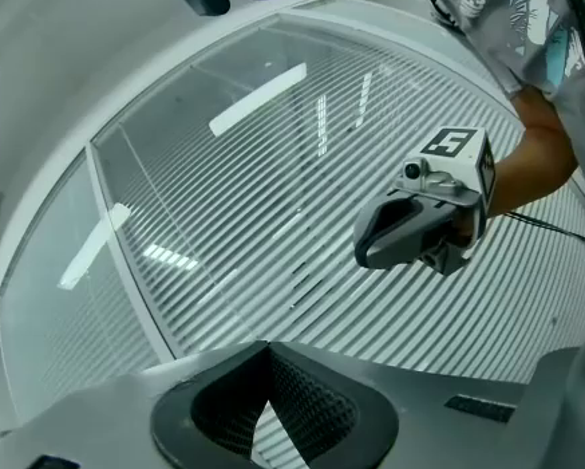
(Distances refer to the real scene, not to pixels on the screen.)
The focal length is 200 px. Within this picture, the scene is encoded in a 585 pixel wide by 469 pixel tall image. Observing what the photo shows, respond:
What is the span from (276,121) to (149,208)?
0.39 m

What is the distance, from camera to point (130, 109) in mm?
622

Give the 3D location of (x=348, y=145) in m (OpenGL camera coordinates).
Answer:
(0.121, 0.187, -0.409)

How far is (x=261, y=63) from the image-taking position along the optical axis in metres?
0.55

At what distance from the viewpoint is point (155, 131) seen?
0.53 m

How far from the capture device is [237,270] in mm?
363

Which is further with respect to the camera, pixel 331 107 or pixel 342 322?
pixel 331 107

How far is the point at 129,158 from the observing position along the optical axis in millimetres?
515

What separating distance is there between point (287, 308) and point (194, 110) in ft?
2.03

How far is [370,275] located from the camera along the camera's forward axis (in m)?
0.33

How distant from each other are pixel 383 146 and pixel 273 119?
26.1 cm

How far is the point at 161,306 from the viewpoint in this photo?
1.173ft

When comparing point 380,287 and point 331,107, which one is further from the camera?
point 331,107

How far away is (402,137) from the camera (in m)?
0.40

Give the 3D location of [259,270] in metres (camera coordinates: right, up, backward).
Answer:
(-0.060, -0.065, -0.358)

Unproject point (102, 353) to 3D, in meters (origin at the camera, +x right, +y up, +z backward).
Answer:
(-0.489, -0.314, -0.340)

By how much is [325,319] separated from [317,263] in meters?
0.10

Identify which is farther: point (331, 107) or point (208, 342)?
point (331, 107)

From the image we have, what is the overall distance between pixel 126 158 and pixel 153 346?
0.60 m

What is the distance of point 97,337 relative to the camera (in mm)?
354

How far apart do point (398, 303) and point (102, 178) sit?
0.91 meters
